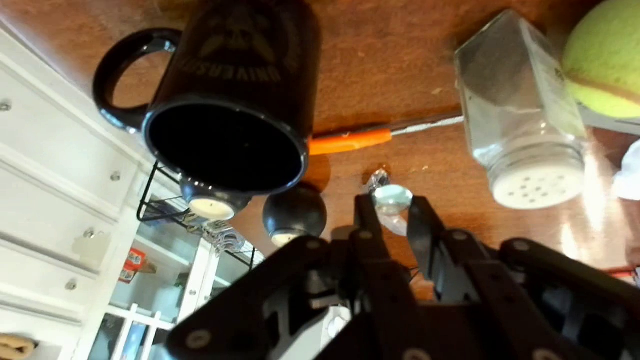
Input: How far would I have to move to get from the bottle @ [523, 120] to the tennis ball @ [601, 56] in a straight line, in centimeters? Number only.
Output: 5.2
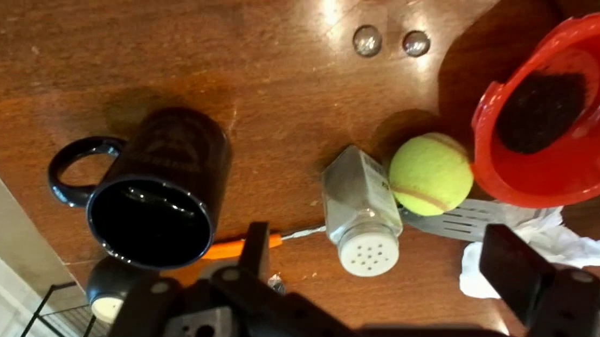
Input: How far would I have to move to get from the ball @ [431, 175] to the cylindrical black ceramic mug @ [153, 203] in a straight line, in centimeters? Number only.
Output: 20.5
